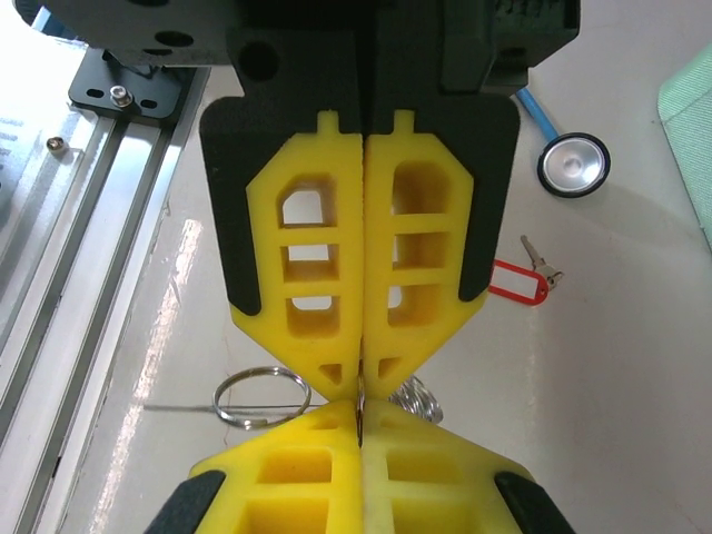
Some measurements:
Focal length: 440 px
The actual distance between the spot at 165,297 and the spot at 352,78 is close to 22 cm.
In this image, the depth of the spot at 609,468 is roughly 25 cm.
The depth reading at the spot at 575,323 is 28 cm.
